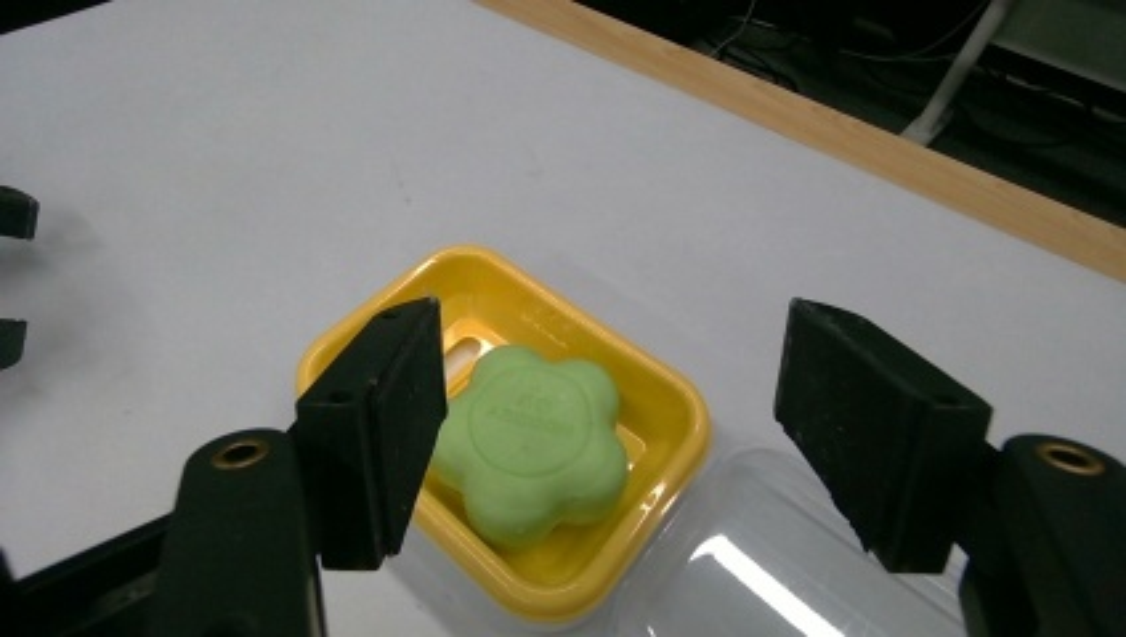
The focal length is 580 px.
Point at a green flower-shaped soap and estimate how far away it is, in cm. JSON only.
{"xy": [529, 455], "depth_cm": 17.0}
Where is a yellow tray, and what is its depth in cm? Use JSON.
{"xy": [548, 579], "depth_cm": 17.0}
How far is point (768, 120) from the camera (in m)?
0.381
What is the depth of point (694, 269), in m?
0.278
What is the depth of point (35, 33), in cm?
39.5
